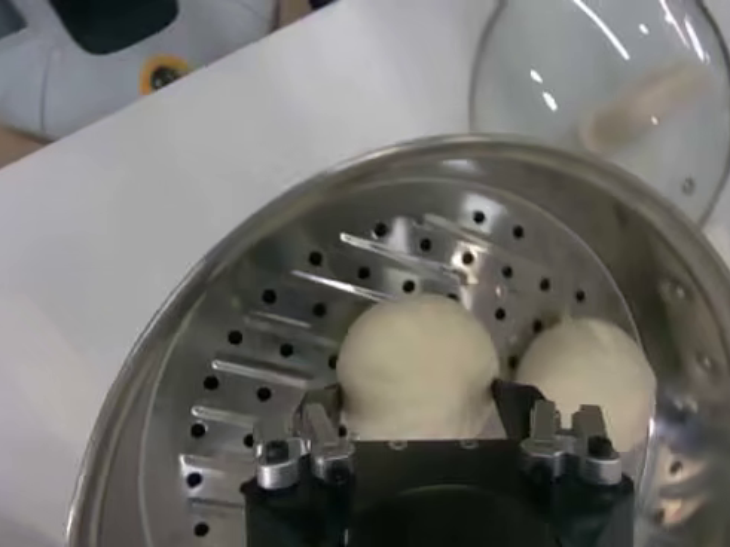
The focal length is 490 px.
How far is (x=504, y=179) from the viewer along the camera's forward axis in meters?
0.236

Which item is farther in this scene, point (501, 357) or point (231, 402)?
point (501, 357)

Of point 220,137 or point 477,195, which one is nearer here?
point 477,195

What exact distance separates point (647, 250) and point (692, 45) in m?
0.364

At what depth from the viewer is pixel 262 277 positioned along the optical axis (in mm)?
234

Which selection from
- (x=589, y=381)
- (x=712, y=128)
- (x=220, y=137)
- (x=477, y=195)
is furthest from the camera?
(x=712, y=128)

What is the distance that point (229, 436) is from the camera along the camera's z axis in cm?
23.6

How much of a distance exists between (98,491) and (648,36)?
21.59 inches

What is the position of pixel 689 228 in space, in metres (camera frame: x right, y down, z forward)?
(0.140, -0.020, 0.202)

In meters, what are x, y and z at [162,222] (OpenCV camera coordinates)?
(-0.145, -0.037, 0.365)

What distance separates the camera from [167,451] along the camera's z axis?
22.9 centimetres

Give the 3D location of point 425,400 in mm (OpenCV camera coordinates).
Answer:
(28, 59, 224)

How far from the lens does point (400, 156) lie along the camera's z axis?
0.581 feet

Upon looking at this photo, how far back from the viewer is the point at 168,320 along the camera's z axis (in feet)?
0.602

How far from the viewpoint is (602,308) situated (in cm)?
27.1

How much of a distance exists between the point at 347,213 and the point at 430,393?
0.095m

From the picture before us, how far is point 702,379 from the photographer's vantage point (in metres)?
0.242

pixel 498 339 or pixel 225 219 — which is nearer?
pixel 498 339

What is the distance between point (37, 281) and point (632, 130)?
487mm

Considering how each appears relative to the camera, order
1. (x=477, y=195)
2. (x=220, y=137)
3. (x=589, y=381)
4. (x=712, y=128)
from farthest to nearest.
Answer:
(x=712, y=128) → (x=220, y=137) → (x=477, y=195) → (x=589, y=381)

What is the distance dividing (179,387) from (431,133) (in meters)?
0.286

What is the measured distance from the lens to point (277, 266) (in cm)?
23.5

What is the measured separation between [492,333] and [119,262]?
0.265 meters
